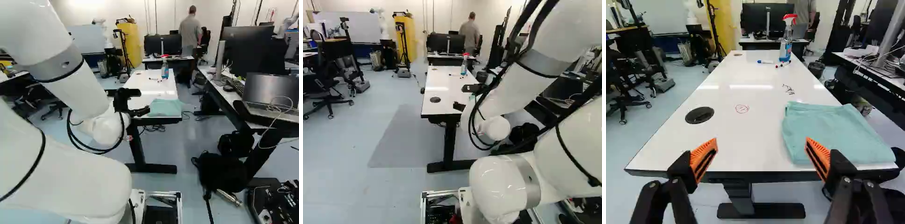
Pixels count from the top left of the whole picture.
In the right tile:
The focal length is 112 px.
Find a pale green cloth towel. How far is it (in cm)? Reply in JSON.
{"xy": [825, 131], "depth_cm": 28.9}
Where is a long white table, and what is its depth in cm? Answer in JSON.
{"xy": [742, 159], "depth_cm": 24.8}
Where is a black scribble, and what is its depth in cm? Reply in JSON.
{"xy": [788, 89], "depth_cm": 50.3}
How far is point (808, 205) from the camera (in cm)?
79.4
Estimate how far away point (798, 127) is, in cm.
29.5
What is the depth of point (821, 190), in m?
0.87
